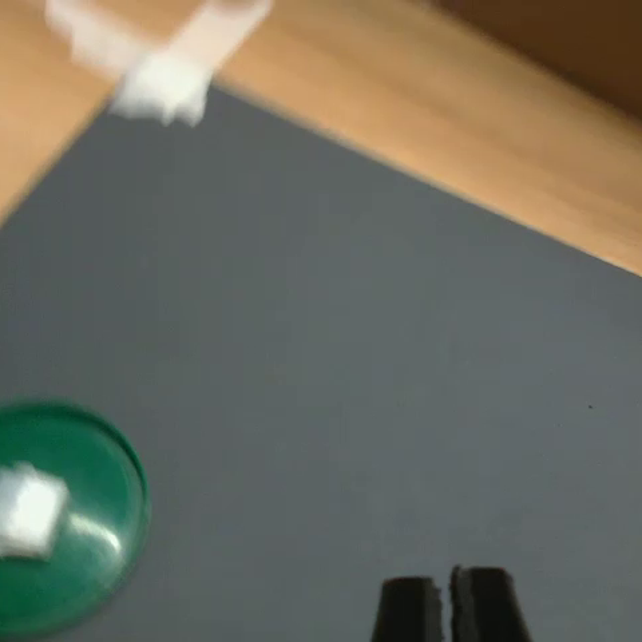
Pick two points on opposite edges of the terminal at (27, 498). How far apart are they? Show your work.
Actual size ≈ 3.6 cm
Opposite edges: (27, 464), (27, 557)
Size in pixels = 557 - 464 = 93 px
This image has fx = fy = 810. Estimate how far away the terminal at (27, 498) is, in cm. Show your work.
Depth = focal length · actual size / size in pixels = 810 · 3.6 / 93 = 31.4 cm
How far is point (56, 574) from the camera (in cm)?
29.5
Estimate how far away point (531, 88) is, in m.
0.510
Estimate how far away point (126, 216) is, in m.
0.384
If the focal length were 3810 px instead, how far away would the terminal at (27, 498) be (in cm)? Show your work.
Depth = focal length · actual size / size in pixels = 3810 · 3.6 / 93 = 147.5 cm
